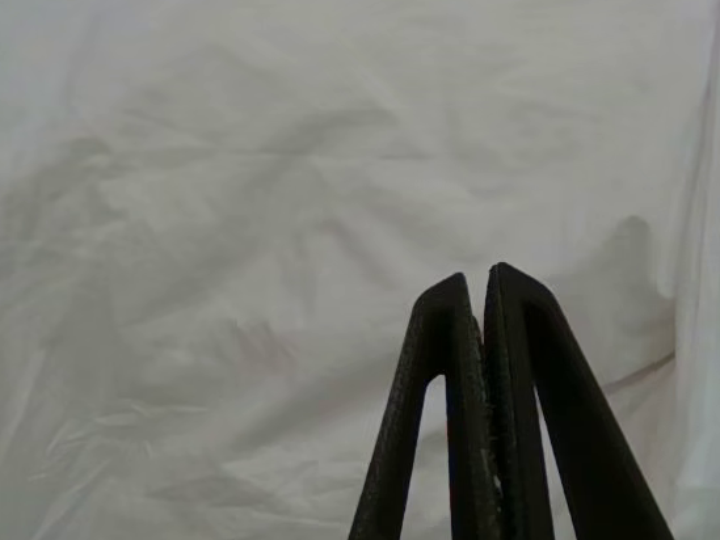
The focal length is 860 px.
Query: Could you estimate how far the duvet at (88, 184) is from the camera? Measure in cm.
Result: 43.8 centimetres
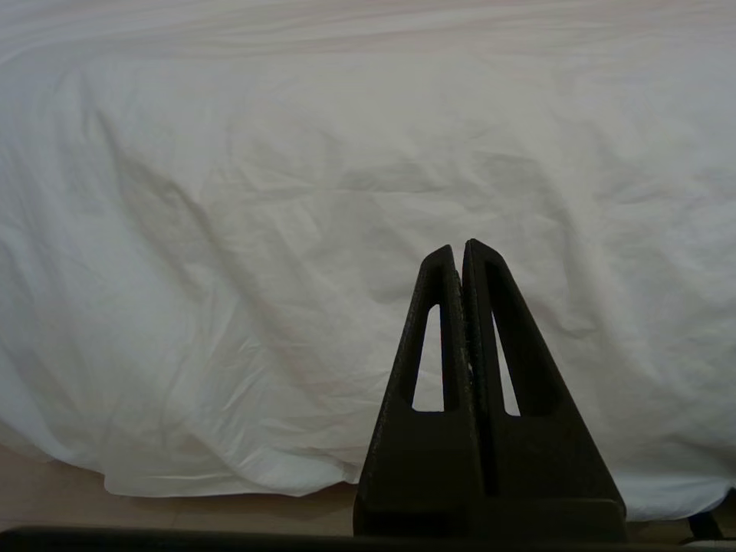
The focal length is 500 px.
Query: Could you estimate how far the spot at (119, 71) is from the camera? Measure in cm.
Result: 51.1 centimetres
